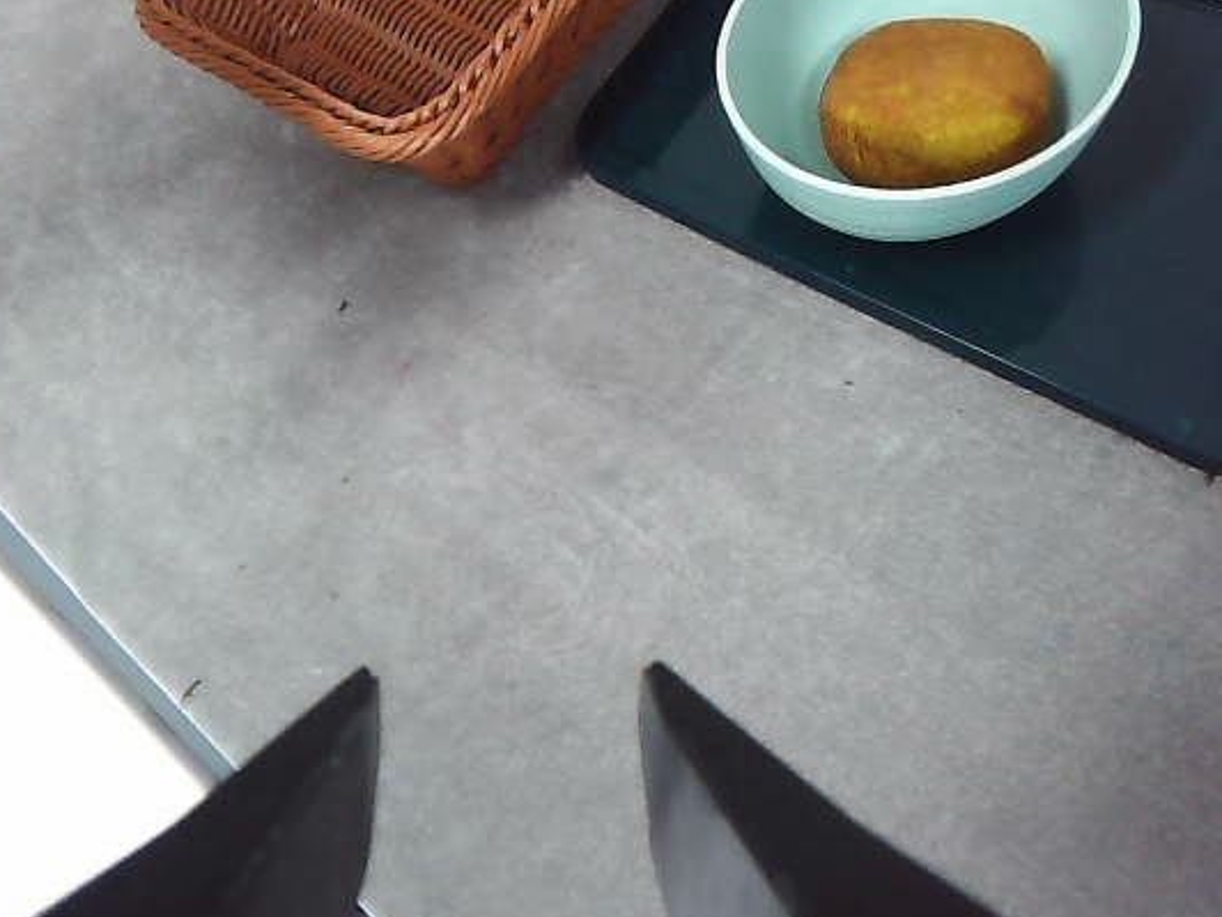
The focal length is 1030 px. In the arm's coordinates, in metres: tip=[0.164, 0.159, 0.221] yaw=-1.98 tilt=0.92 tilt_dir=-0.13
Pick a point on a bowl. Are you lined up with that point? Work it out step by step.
Bowl: pixel (766, 109)
Going straight down, the gripper lands at: (748, 883)
Offset right in the image: about 0.036 m
Offset up in the image: about 0.238 m
Image right, in the arm's axes = (cos(yaw), sin(yaw)) = (cos(-1.98), sin(-1.98)) = (-0.398, -0.917)
Image up, in the arm's axes = (-sin(yaw), cos(yaw)) = (0.917, -0.398)
Move = offset right * image right + offset up * image up = 0.036 * (-0.398, -0.917) + 0.238 * (0.917, -0.398) = (0.204, -0.128) m
Goal = tip + move = (0.164, 0.159) + (0.204, -0.128) = (0.368, 0.031) m
Distance to move = sqrt(0.204^2 + (-0.128)^2) = 0.241 m
Lined up (within 0.02 m)? 0.241 >= 0.02, so no
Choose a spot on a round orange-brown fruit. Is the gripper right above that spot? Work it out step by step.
Round orange-brown fruit: pixel (936, 99)
Going straight down, the gripper lands at: (748, 883)
Offset right in the image: about 0.087 m
Offset up in the image: about 0.217 m
Image right, in the arm's axes = (cos(yaw), sin(yaw)) = (cos(-1.98), sin(-1.98)) = (-0.398, -0.917)
Image up, in the arm's axes = (-sin(yaw), cos(yaw)) = (0.917, -0.398)
Move = offset right * image right + offset up * image up = 0.087 * (-0.398, -0.917) + 0.217 * (0.917, -0.398) = (0.164, -0.166) m
Goal = tip + move = (0.164, 0.159) + (0.164, -0.166) = (0.328, -0.007) m
Distance to move = sqrt(0.164^2 + (-0.166)^2) = 0.233 m
Lined up (within 0.02 m)? 0.233 >= 0.02, so no
